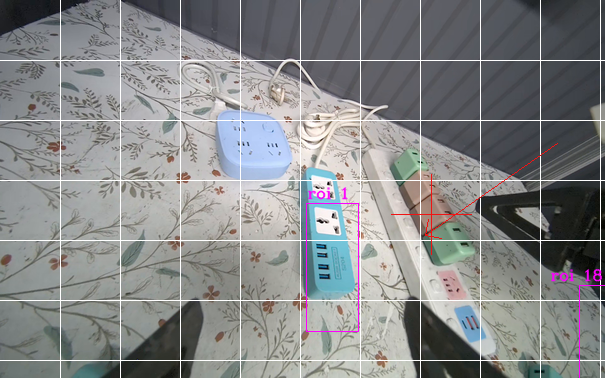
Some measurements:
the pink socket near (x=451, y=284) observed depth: 0.285 metres
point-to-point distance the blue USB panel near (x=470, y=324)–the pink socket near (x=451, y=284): 0.043 metres
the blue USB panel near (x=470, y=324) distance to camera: 0.262 metres
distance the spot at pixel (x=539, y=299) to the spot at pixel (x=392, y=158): 0.346 metres
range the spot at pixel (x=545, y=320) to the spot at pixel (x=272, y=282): 0.464 metres
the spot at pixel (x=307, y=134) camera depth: 0.372 metres
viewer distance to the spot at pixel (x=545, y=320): 0.351 metres
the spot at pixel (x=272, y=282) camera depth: 0.235 metres
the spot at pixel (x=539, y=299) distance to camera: 0.375 metres
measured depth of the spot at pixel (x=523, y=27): 0.414 metres
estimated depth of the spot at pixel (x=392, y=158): 0.397 metres
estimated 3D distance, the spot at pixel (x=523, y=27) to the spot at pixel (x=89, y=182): 0.743 metres
